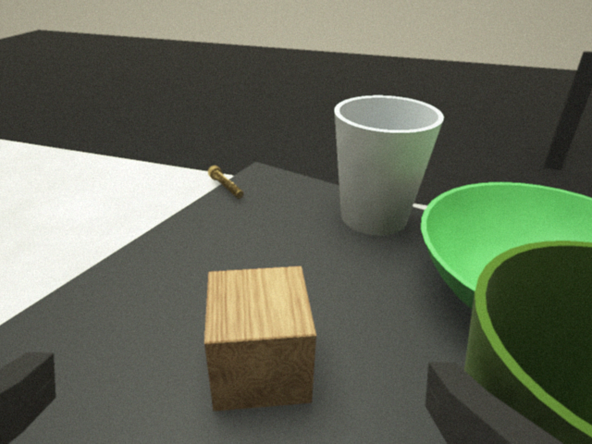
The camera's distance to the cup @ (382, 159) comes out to 0.306 m.
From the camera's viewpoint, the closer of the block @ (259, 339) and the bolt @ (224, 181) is the block.
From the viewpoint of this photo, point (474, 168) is 2.351 m away.
